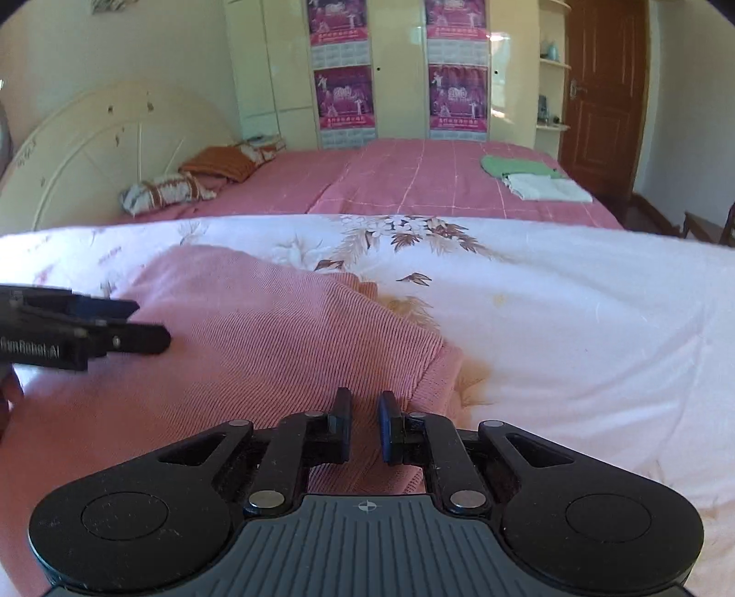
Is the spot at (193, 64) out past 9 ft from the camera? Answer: no
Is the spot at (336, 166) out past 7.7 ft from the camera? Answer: no
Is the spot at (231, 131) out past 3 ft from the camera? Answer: yes
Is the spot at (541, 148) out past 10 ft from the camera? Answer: no
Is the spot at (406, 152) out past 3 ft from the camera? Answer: yes
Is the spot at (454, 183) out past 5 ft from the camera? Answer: no
